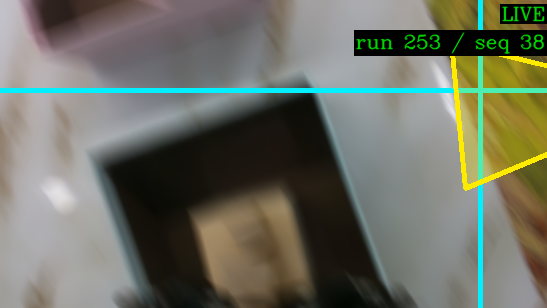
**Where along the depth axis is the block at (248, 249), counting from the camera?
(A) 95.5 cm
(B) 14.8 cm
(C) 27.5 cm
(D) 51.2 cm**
C

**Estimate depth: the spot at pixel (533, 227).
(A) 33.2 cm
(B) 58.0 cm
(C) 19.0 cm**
A

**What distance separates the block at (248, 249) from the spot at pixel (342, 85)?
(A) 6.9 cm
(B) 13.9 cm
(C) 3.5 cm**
B

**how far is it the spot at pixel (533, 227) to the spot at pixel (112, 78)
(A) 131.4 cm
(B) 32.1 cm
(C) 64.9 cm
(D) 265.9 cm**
B

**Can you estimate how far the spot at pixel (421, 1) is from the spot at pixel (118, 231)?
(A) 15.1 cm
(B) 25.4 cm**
B

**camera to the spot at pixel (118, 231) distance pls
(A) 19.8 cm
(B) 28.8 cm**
B

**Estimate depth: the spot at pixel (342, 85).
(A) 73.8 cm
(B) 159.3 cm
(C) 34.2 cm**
C

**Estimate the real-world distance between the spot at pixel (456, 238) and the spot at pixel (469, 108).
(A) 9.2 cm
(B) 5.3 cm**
A

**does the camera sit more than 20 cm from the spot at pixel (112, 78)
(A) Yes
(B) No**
A

